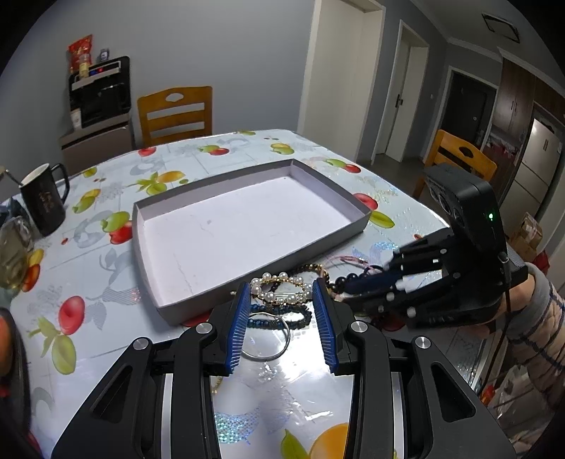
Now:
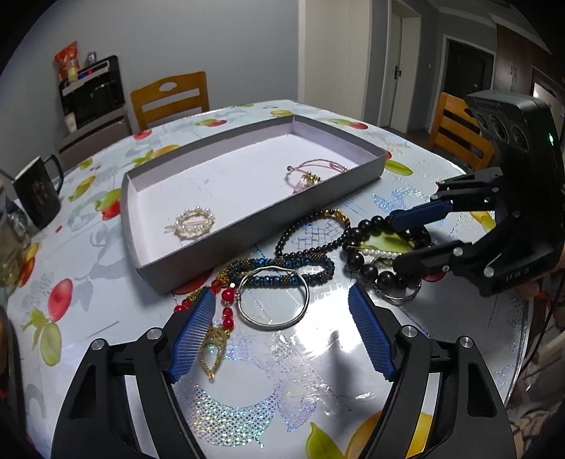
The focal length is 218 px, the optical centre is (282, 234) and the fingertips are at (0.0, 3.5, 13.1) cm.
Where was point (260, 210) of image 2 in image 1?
[257, 269]
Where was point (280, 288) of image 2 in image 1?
[268, 329]
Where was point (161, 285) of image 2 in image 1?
[171, 318]
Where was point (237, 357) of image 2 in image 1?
[233, 379]
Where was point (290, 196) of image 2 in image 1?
[281, 258]
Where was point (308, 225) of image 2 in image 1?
[294, 276]
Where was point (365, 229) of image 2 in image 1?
[340, 285]
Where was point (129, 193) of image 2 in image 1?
[138, 224]
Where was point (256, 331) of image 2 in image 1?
[248, 360]
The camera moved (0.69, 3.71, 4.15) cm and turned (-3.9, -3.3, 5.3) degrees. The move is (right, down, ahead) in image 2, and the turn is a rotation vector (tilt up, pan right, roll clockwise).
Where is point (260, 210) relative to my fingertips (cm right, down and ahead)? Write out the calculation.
In image 1: (257, 269)
Lens distortion: small
Without the rotation = (257, 269) rotated by (3.9, 3.3, -5.3) degrees = (272, 255)
Shift in y = 255 - 210 = 45 px
Pixels from centre = 255 - 234 = 21 px
Depth = (focal length * move down - pixels from centre * move ahead) / shift = (218 * 3.71 - 21 * 4.15) / 45 = (808.78 - 87.15) / 45 = 721.63 / 45 = 16.0 cm
Right of the camera = (x - centre x) * depth / focal length = (260 - 282) * 16.0 / 218 = -1.6 cm
Down from the camera = (y - centre y) * depth / focal length = (210 - 234) * 16.0 / 218 = -1.8 cm
From the fingertips = (right, down, depth) - fingertips = (-1.6, -1.8, 16.0) - (0.0, 3.5, 13.1) = (-1.6, -5.3, 2.9) cm
Between the fingers? no
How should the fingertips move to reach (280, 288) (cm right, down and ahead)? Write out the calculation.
In image 1: (268, 329)
Lens distortion: too large to triangulate
Estimated depth ~ 15.5 cm
Right of the camera = (x - centre x) * depth / focal length = (280 - 282) * 15.5 / 218 = -0.1 cm
Down from the camera = (y - centre y) * depth / focal length = (288 - 234) * 15.5 / 218 = 3.8 cm
From the fingertips = (right, down, depth) - fingertips = (-0.1, 3.8, 15.5) - (0.0, 3.5, 13.1) = (-0.1, 0.3, 2.4) cm
Between the fingers? no
